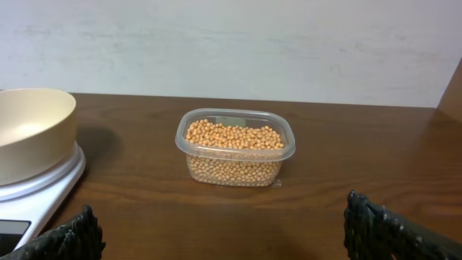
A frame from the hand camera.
Looking at this image, would you say the gripper sits to the right of the bowl at pixel (23, 119)?
A: No
B: Yes

B

Is the scale at pixel (14, 207) close enough for the gripper's fingertips, given they can travel 44cm at most?
A: Yes
B: No

A

Ignoring left and right, is the bowl at pixel (23, 119) up or down from the scale at pixel (14, 207) in the picture?
A: up
B: down

A

